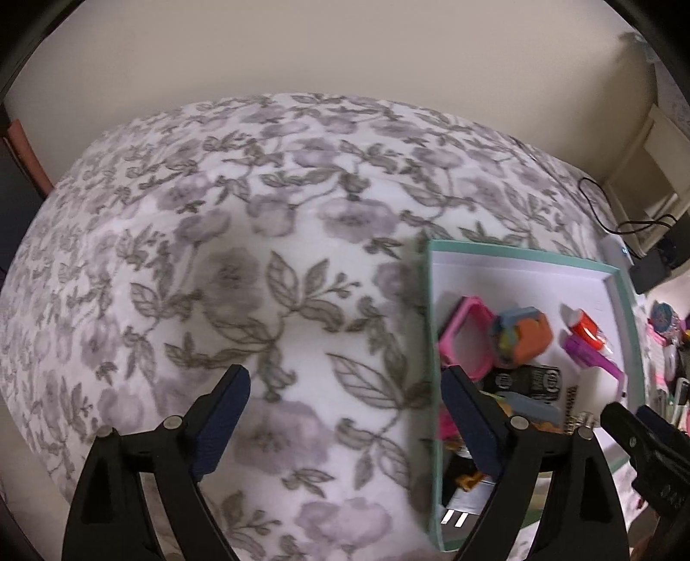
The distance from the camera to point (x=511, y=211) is 25.6 cm.
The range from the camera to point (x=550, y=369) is 15.3 cm.
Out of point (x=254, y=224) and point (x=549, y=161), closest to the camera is point (x=254, y=224).
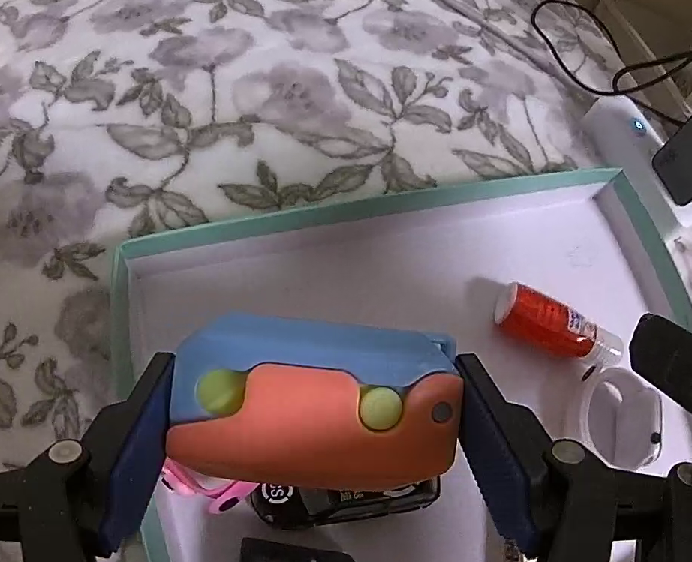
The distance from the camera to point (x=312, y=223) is 20.7 cm.
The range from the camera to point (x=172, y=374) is 10.2 cm.
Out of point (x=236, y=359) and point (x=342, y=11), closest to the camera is point (x=236, y=359).
